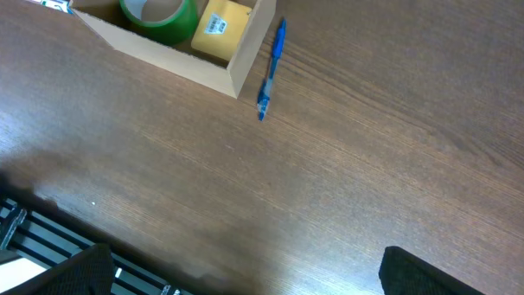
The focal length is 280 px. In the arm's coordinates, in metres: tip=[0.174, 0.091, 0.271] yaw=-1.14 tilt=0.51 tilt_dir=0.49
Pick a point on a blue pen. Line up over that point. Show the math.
Blue pen: pixel (277, 45)
Where the gripper would land: (255, 197)
Gap right in the picture ≈ 0.029 m
Gap up in the picture ≈ 0.208 m
Picture right, in the arm's axes = (cos(yaw), sin(yaw)) = (cos(-1.14), sin(-1.14)) = (0.418, -0.909)
Picture up, in the arm's axes = (-sin(yaw), cos(yaw)) = (0.909, 0.418)
Move = gap right × picture right + gap up × picture up = 0.029 × (0.418, -0.909) + 0.208 × (0.909, 0.418) = (0.201, 0.061) m
Target = tip + move = (0.174, 0.091) + (0.201, 0.061) = (0.375, 0.152) m
Distance to move = √(0.201² + 0.061²) = 0.210 m
Lined up to begin with (within 0.02 m)? 0.210 ≥ 0.02, so no
